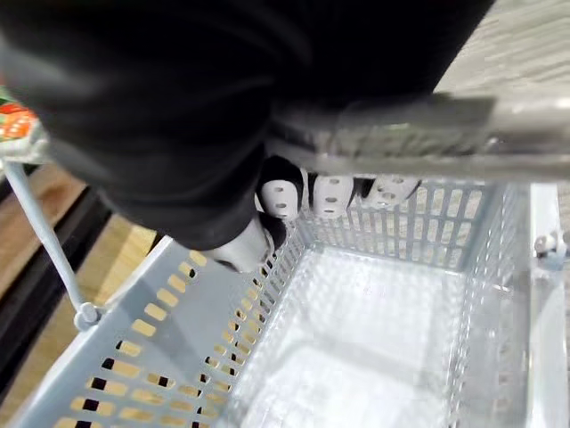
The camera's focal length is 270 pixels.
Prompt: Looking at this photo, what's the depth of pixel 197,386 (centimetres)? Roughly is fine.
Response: 26 cm

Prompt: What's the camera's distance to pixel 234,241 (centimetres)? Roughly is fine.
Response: 9 cm

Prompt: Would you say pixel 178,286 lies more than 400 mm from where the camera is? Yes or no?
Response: no

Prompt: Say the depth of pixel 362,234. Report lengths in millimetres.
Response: 345 mm

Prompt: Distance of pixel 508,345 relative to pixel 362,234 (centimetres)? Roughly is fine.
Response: 21 cm

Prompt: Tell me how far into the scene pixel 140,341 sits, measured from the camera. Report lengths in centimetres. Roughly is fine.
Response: 20 cm

